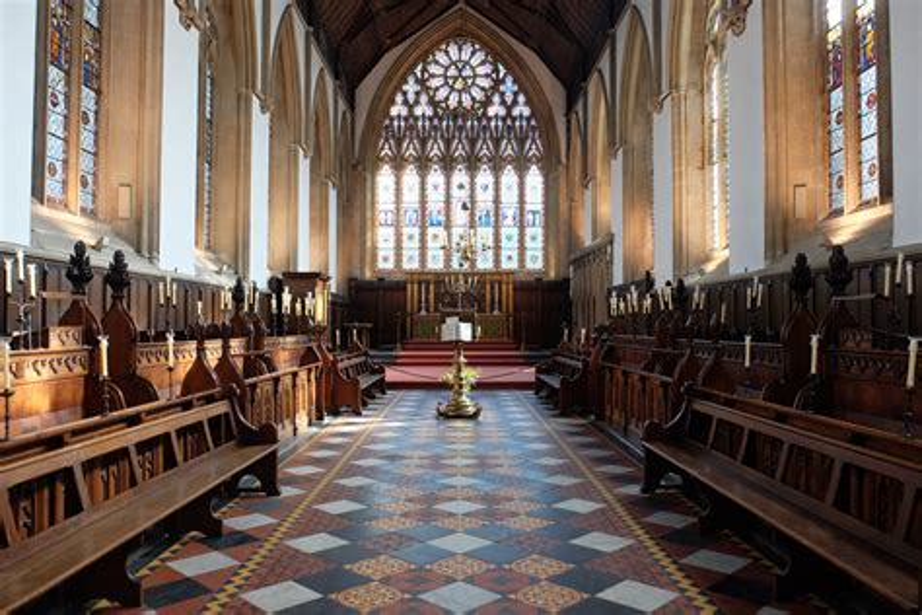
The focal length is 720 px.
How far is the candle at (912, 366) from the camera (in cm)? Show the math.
Edges: (914, 336), (909, 389)
Actual size: about 26.9 cm
Apparent size = sqrt((914 - 909)^2 + (389 - 336)^2) = 53 px
Depth = focal length * actual size / apparent size = 720 * 26.9 / 53 = 365.4 cm
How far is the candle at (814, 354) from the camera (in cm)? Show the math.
Edges: (815, 333), (813, 375)
Actual size: about 28.8 cm
Apparent size = sqrt((815 - 813)^2 + (375 - 333)^2) = 42 px
Depth = focal length * actual size / apparent size = 720 * 28.8 / 42 = 493.7 cm
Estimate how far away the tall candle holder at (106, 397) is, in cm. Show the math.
Edges: (104, 375), (106, 415)
Actual size: about 28.2 cm
Apparent size = sqrt((106 - 104)^2 + (415 - 375)^2) = 40 px
Depth = focal length * actual size / apparent size = 720 * 28.2 / 40 = 507.6 cm
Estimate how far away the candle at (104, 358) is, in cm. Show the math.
Edges: (103, 334), (104, 377)
Actual size: about 30.3 cm
Apparent size = sqrt((104 - 103)^2 + (377 - 334)^2) = 43 px
Depth = focal length * actual size / apparent size = 720 * 30.3 / 43 = 507.3 cm
